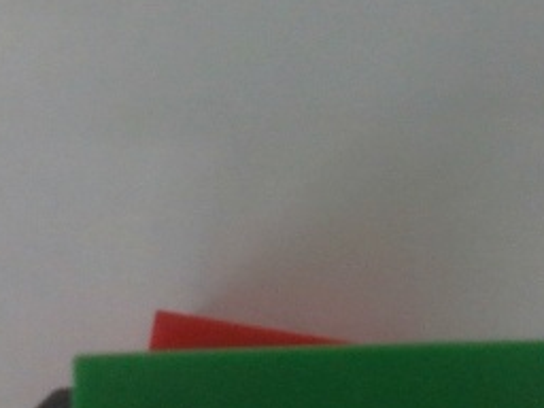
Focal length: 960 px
From the look of it, the spot at (x=56, y=11) is 0.21m from the camera.
The camera's distance to the spot at (x=515, y=362) comes out to 0.10m.
The estimated distance from the spot at (x=111, y=158) to the spot at (x=515, y=362) is 0.12m.
The spot at (x=345, y=234) has a depth from the camera of 0.20m.
